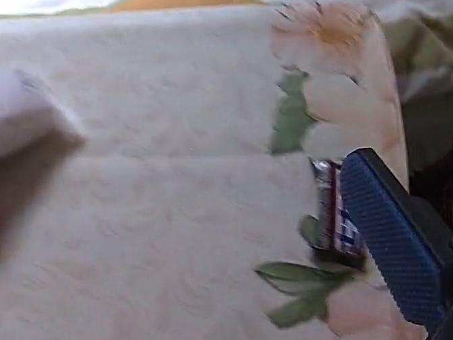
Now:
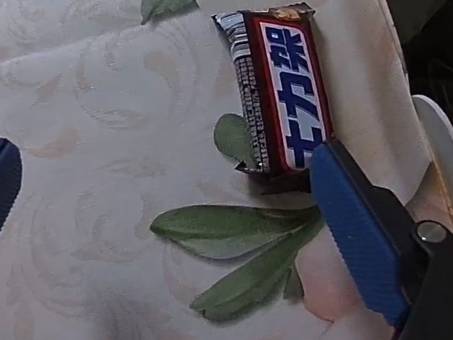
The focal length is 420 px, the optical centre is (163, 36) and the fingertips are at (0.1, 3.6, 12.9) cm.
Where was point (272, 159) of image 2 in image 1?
[328, 243]
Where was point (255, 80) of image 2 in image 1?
[328, 201]
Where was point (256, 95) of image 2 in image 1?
[328, 209]
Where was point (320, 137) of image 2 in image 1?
[355, 237]
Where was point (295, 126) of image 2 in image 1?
[344, 229]
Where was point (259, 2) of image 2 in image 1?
[338, 153]
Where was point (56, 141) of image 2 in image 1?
[206, 213]
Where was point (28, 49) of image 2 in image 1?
[194, 154]
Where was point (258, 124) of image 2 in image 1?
[326, 225]
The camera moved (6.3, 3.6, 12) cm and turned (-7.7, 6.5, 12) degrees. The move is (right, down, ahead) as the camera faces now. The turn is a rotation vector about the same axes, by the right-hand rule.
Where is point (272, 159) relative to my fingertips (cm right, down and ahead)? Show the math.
In image 1: (328, 243)
Lens distortion: too large to triangulate
Depth ~ 13.1 cm
Right of the camera ~ 3.6 cm
Down from the camera ~ 4.1 cm
Offset = (right, down, depth) - fingertips = (3.6, 4.1, 13.1) - (0.1, 3.6, 12.9) = (3.5, 0.5, 0.2) cm
If I closed now, would that point be between the fingertips? maybe
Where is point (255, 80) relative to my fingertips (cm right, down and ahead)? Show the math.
In image 1: (328, 201)
Lens distortion: too large to triangulate
Depth ~ 14.2 cm
Right of the camera = (x - centre x) * depth / focal length = (255 - 163) * 14.2 / 420 = 3.1 cm
Down from the camera = (y - centre y) * depth / focal length = (80 - 36) * 14.2 / 420 = 1.5 cm
Offset = (right, down, depth) - fingertips = (3.1, 1.5, 14.2) - (0.1, 3.6, 12.9) = (3.0, -2.1, 1.3) cm
If I closed now, would that point be between the fingertips? no
